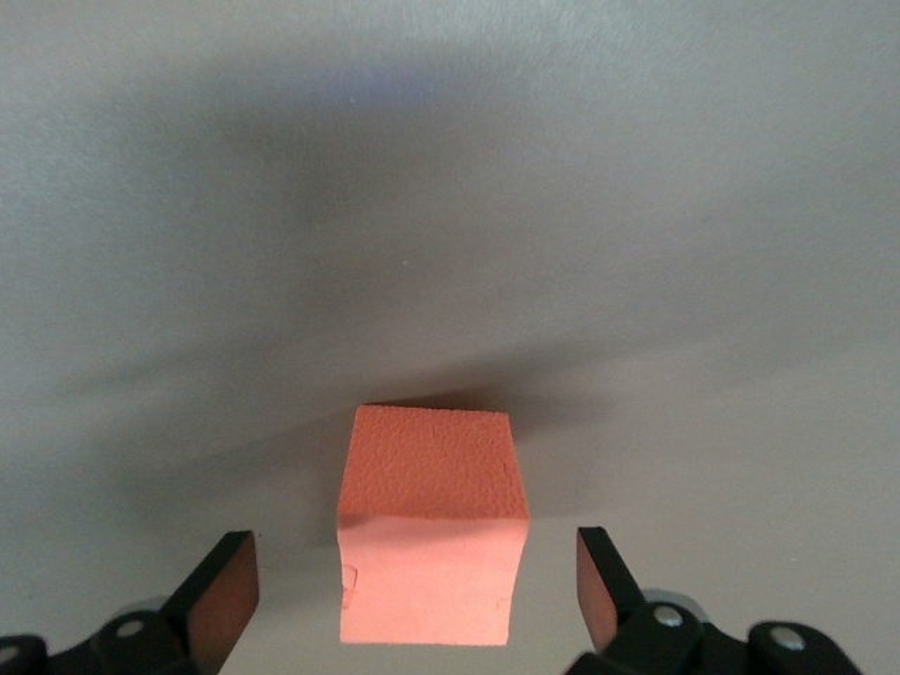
**Give me the depth of the orange block.
a. 16 in
b. 10 in
c. 4 in
d. 6 in**
d

